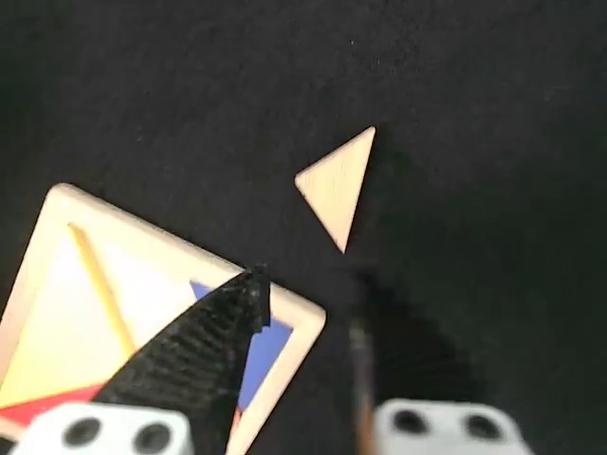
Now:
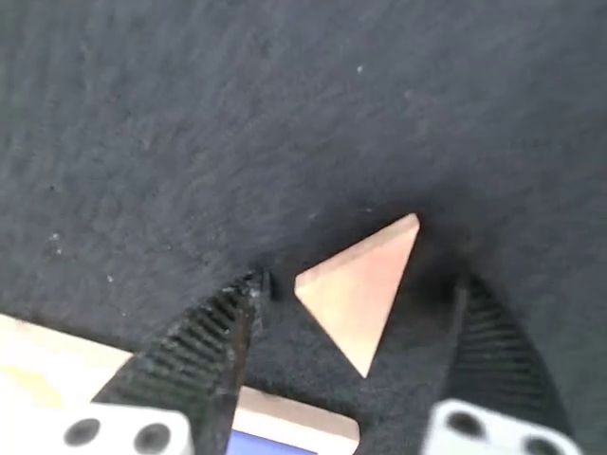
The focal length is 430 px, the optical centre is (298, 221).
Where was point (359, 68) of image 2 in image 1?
[354, 42]
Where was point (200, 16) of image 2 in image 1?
out of view
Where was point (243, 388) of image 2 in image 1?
hidden
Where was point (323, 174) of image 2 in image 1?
[325, 106]
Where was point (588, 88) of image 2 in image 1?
[481, 71]
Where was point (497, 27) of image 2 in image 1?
[431, 29]
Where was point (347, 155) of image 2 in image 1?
[341, 95]
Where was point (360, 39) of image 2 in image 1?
[356, 25]
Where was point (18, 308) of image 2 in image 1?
[96, 182]
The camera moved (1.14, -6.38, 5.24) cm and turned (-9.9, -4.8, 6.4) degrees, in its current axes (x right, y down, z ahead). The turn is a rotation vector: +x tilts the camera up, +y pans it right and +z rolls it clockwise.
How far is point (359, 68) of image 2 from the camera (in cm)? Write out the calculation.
Same point in image 1: (354, 42)
Lens distortion: small
With the camera's turn undone = (354, 42) rotated by (9.9, 4.8, -6.4) degrees = (371, -64)
Parallax in y = -64 - 68 = -132 px
Pixels from centre = -64 - 221 = -285 px
Depth = (focal length × move down - pixels from centre × move ahead) / parallax = (430 × (-6.38) - (-285) × 5.24) / (-132) = (-2743.4 - (-1493.4)) / (-132) = -1250 / (-132) = 9.5 cm
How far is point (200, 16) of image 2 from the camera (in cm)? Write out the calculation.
Same point in image 1: out of view, so can't triangulate
Estimated depth ≈ 9.1 cm
